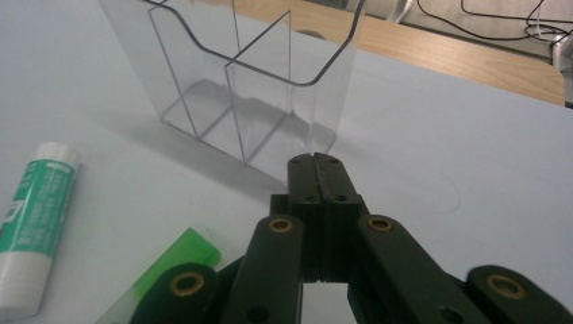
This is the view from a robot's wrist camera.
[request] As seen in the photo, which lies farther from the camera: the surface at (97, 205) or the white-and-green glue stick @ (37, 216)?
[reply] The surface at (97, 205).
[request] Between the surface at (38, 124) and the surface at (233, 228), which is further from where the shot was taken?
[reply] The surface at (38, 124).
[request] How far is the surface at (18, 259) away from the white-and-green glue stick @ (37, 216)? No need to be exact. Say it as you would aloud.
[reply] Two centimetres.
[request] Tell me the distance from the viewpoint to the surface at (18, 259). No need to be exact. Say it as you would aloud.
[reply] Fourteen centimetres.
[request] How far away does the surface at (387, 14) sit from the point where this was shot? No need to be exact. Say it as you would aloud.
[reply] One hundred fifty-two centimetres.
[request] Give the depth of the surface at (26, 24) relative to the camera. No need to be exact. Say it as you would aloud.
[reply] Thirty centimetres.
